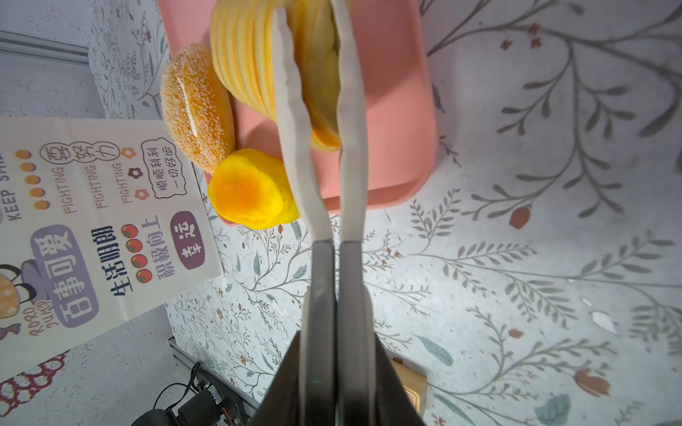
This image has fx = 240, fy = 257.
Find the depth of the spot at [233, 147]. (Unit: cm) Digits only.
23.6

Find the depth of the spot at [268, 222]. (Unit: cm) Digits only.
18.5

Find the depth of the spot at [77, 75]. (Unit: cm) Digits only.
59.4

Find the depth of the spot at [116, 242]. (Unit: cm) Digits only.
25.7

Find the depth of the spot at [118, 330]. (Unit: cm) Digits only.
60.3

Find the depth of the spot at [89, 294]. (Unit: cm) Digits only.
23.8

